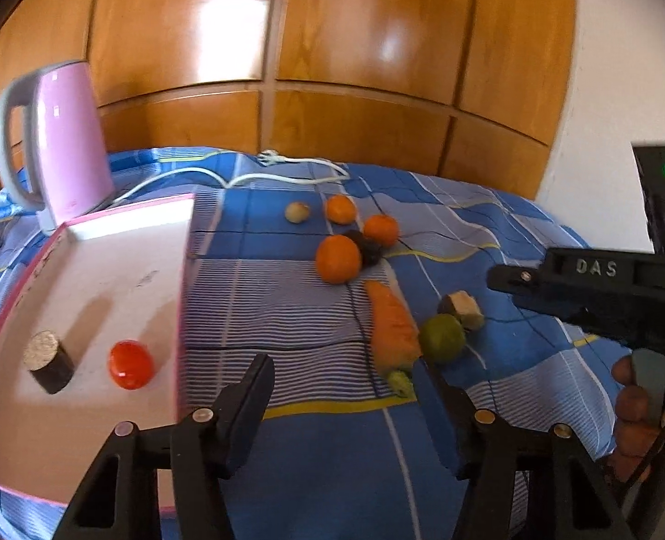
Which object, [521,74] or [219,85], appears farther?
[521,74]

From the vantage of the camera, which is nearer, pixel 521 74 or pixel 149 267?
pixel 149 267

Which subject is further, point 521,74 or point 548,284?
point 521,74

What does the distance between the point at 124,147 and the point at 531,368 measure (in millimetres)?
692

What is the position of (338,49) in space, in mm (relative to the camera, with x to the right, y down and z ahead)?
(6, -400, 399)

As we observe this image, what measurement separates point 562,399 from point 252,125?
0.582 m

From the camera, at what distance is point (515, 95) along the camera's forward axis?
481 millimetres

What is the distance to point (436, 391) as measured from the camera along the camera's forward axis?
0.278ft

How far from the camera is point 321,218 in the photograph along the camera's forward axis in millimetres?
338

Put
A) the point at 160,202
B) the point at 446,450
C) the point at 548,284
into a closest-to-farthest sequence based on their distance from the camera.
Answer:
the point at 446,450, the point at 548,284, the point at 160,202

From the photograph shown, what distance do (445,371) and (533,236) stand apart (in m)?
0.390

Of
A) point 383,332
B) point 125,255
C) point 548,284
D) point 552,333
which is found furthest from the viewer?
point 125,255

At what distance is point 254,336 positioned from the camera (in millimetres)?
176

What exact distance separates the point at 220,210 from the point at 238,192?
35 millimetres

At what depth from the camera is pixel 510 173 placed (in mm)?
619

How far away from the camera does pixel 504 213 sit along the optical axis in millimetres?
456

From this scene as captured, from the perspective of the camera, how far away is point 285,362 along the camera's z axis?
16.3cm

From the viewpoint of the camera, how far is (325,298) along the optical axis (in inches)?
8.59

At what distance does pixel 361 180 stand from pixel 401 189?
2.74 inches

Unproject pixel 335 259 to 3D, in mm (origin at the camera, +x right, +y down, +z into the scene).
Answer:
(3, -8, 222)

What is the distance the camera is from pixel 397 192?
0.435 m

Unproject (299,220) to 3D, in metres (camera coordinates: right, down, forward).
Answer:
(-0.037, -0.056, 0.317)
